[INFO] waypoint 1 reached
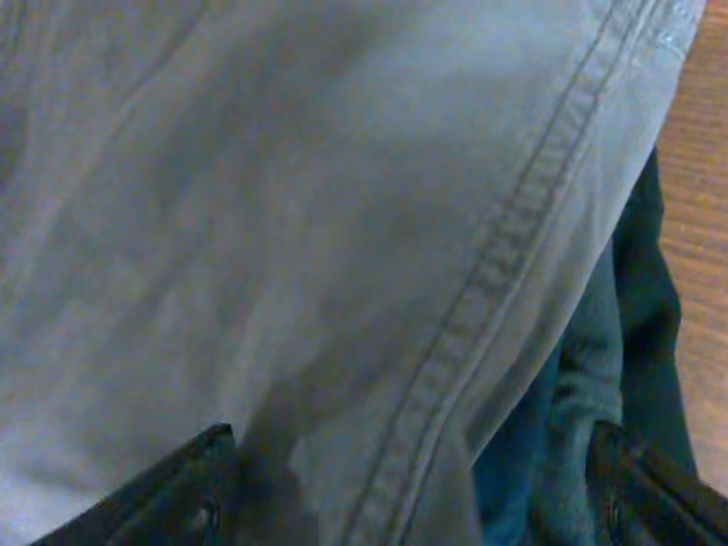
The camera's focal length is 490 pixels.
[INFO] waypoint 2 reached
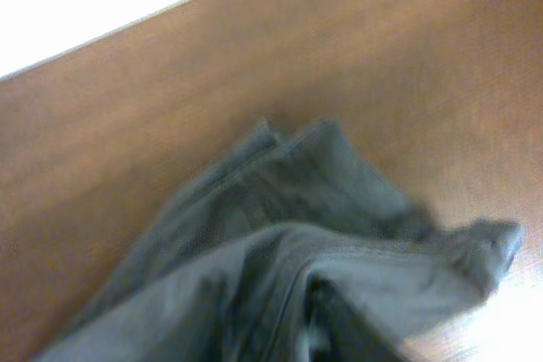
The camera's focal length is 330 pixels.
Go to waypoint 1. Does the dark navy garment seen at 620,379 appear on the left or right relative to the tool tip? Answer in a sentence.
To reach the dark navy garment seen at 620,379, the hand has to go right.
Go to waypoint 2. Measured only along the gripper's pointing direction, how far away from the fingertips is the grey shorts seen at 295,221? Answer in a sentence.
Ignoring sideways offset, the grey shorts seen at 295,221 are ahead of the fingertips along the approach axis by 14.6 cm.
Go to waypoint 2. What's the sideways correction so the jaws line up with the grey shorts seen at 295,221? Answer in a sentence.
The side-to-side move that centers the gripper on the grey shorts seen at 295,221 is 1.6 cm right.
